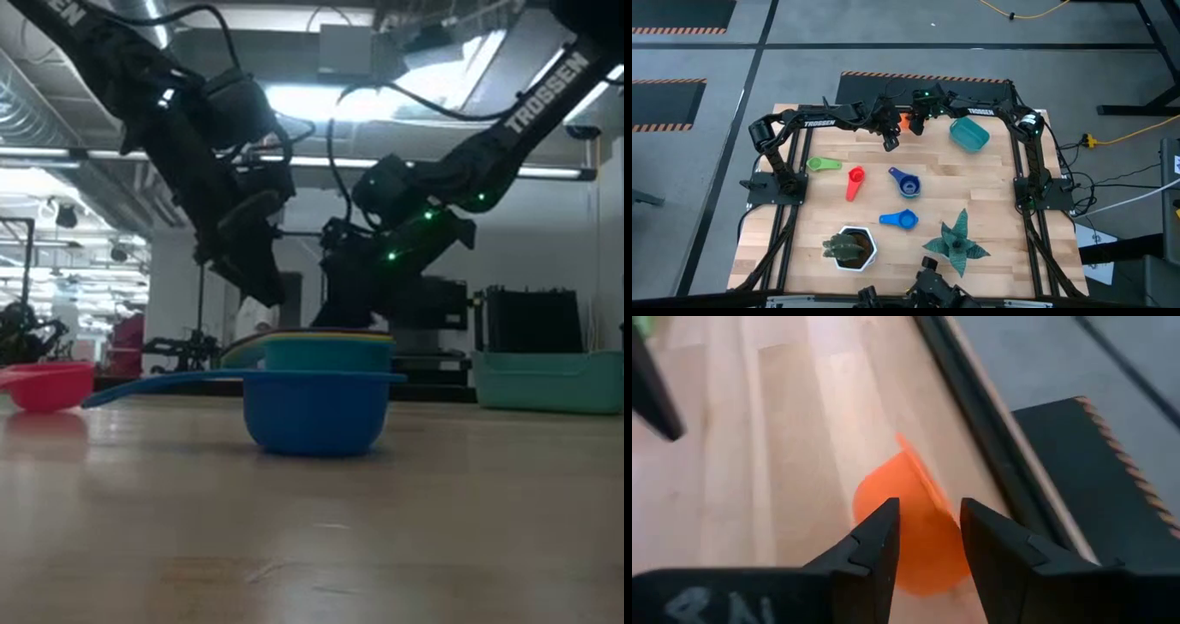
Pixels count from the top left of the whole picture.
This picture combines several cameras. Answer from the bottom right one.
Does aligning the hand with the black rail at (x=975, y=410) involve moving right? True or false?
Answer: True.
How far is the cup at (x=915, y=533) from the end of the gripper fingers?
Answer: 9 mm.
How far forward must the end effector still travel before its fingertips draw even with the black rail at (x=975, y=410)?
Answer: 101 mm.
